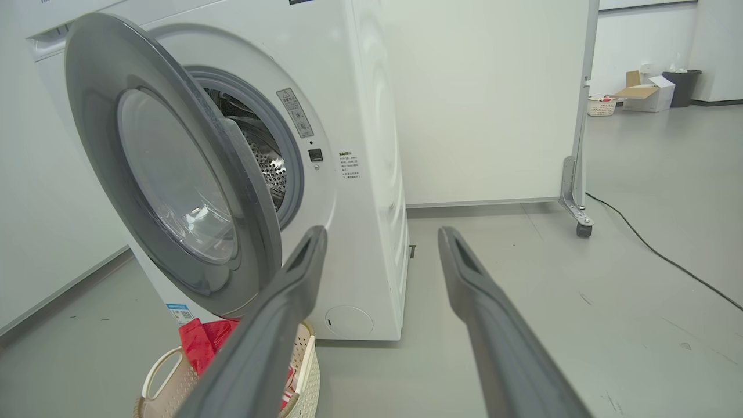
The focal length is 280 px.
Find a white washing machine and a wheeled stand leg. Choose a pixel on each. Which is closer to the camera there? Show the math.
White washing machine: pixel (197, 85), depth ≈ 30.8 cm
Wheeled stand leg: pixel (584, 228), depth ≈ 95.5 cm
Comparison: 30.8 < 95.5
Closer to the camera: white washing machine
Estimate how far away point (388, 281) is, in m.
0.60
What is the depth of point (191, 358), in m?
0.60
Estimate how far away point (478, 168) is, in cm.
111.0
